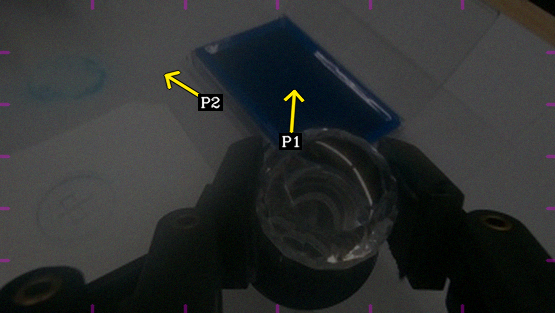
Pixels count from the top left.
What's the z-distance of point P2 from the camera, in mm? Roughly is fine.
256
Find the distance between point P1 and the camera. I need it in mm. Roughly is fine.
240
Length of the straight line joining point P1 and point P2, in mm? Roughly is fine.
96
